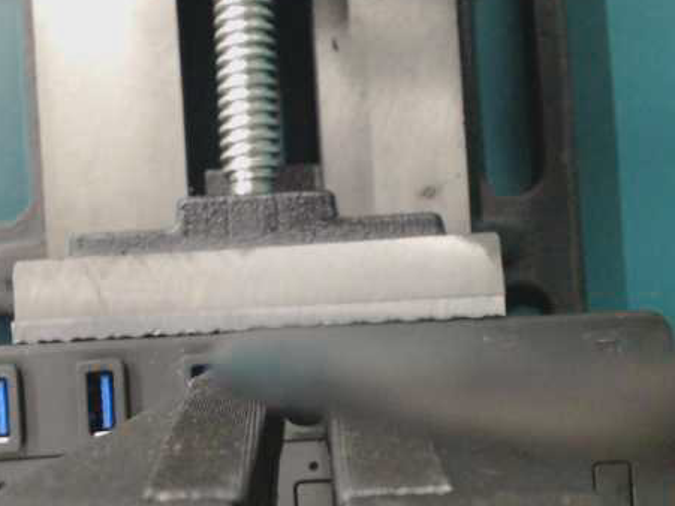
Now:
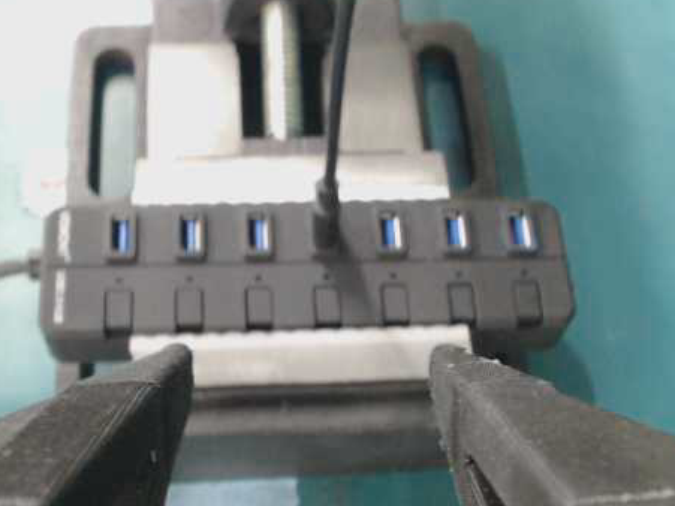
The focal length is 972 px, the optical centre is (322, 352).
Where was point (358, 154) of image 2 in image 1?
[367, 228]
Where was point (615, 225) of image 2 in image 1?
out of view
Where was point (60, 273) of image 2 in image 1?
out of view
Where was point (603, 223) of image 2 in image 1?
out of view
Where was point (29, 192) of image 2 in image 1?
out of view
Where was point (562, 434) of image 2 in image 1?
on the gripper
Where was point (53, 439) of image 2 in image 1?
on the gripper
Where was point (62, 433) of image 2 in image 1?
on the gripper
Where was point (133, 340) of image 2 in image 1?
out of view
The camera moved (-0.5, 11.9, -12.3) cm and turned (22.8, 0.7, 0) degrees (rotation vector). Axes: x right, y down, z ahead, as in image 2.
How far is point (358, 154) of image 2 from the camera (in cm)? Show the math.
Match in image 1: (367, 228)
Lens distortion: small
Without the rotation = (367, 228) rotated by (-22.8, -0.7, 0) degrees = (356, 622)
Shift in y = 622 - 154 = 468 px
Pixels from centre = 622 - 352 = 270 px
Depth = (focal length * move down - pixels from centre * move ahead) / shift = (972 * 11.9 - 270 * (-12.3)) / 468 = (11566.8 - (-3321)) / 468 = 14887.8 / 468 = 31.8 cm
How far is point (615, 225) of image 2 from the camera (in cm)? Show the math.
Match in image 1: out of view, so can't triangulate
Depth ~ 37.3 cm
